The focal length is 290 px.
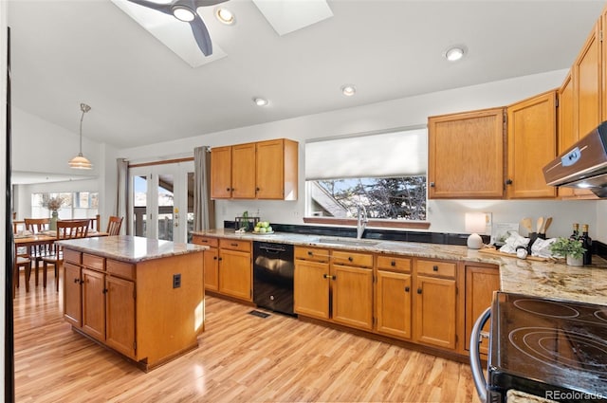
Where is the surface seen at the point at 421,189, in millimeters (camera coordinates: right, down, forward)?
(1332, -139, 3270)

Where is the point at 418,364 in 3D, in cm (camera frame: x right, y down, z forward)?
(95, 135, 240)

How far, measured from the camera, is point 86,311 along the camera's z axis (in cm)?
262

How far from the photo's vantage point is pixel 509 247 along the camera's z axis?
2420mm

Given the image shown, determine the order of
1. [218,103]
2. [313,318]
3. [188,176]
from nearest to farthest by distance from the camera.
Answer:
[313,318] < [218,103] < [188,176]

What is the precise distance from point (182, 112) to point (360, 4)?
3150 millimetres

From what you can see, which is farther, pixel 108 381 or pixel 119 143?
pixel 119 143

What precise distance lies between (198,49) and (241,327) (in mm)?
2998

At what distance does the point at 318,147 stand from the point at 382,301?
6.92ft

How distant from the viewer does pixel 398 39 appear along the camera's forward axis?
97.9 inches

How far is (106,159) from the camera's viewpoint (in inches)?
251

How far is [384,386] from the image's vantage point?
2.10 m

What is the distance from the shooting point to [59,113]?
17.4 ft

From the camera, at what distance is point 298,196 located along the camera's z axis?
13.3ft

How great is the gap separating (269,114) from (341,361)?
315 cm

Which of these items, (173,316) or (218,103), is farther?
(218,103)

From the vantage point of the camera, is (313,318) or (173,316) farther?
(313,318)

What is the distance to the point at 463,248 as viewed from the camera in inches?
107

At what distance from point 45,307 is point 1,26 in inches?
171

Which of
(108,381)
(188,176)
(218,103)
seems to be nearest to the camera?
(108,381)

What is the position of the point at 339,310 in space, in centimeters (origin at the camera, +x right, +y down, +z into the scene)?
(36, 111, 294)

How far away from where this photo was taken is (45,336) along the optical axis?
283 cm

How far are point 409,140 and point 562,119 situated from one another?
1391mm
